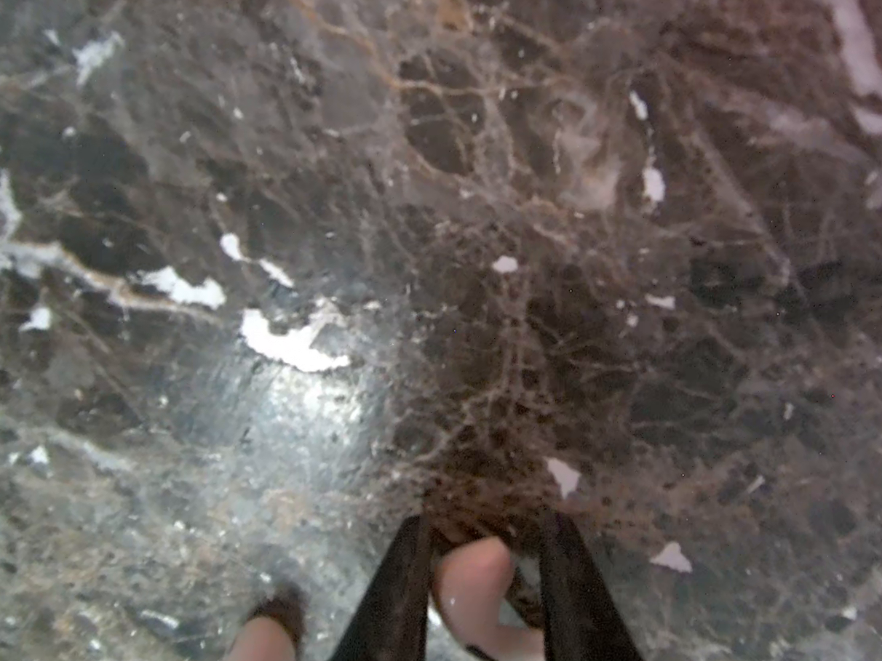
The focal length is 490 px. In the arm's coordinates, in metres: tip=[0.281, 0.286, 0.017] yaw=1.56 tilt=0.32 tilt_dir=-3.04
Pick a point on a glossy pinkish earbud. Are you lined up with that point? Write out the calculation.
Glossy pinkish earbud: at (474, 568)
Spot straight below the gripper: (475, 541)
Error right in the picture: about 0.000 m
Error up in the picture: about -0.003 m
Picture right, in the arm's axes = (cos(yaw), sin(yaw)) = (cos(1.56), sin(1.56)) = (0.011, 1.000)
Picture up, in the arm's axes = (-sin(yaw), cos(yaw)) = (-1.000, 0.011)
Move = error right * picture right + error up * picture up = 0.000 * (0.011, 1.000) + (-0.003) * (-1.000, 0.011) = (0.003, 0.000) m
Goal = tip + move = (0.281, 0.286) + (0.003, 0.000) = (0.284, 0.286) m
Distance to move = sqrt(0.003^2 + 0.000^2) = 0.003 m
Lined up (within 0.02 m)? 0.003 < 0.02, so yes
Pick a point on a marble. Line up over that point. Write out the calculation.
Marble: at (402, 71)
Spot straight below the gripper: (475, 541)
Error right in the picture: about -0.012 m
Error up in the picture: about 0.082 m
Picture right, in the arm's axes = (cos(yaw), sin(yaw)) = (cos(1.56), sin(1.56)) = (0.011, 1.000)
Picture up, in the arm's axes = (-sin(yaw), cos(yaw)) = (-1.000, 0.011)
Move = error right * picture right + error up * picture up = -0.012 * (0.011, 1.000) + 0.082 * (-1.000, 0.011) = (-0.082, -0.011) m
Goal = tip + move = (0.281, 0.286) + (-0.082, -0.011) = (0.199, 0.275) m
Distance to move = sqrt((-0.082)^2 + (-0.011)^2) = 0.083 m
Lined up before the move (within 0.02 m)? 0.083 >= 0.02, so no
